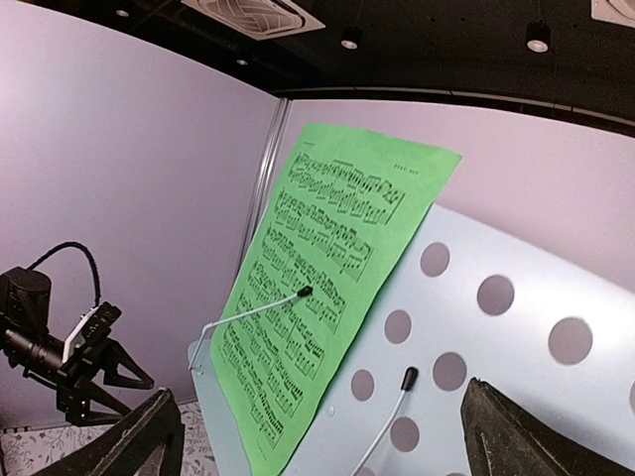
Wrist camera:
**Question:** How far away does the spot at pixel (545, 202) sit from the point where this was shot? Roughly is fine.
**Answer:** 42 centimeters

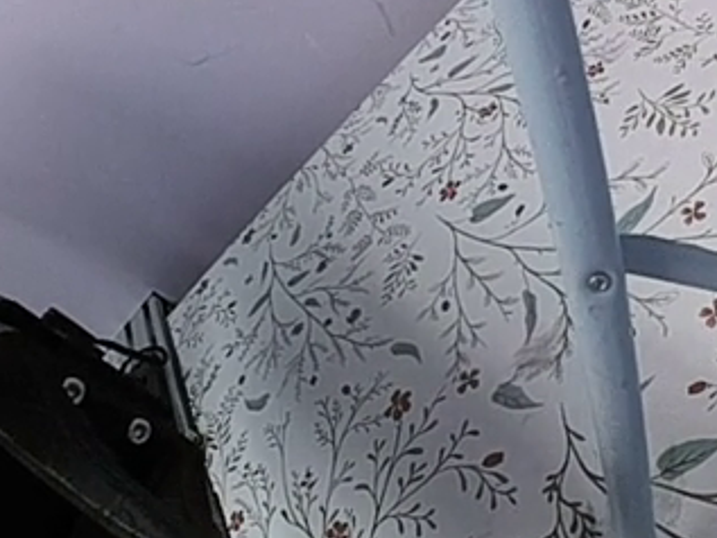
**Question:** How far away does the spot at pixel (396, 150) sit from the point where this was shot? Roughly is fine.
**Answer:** 56 centimeters

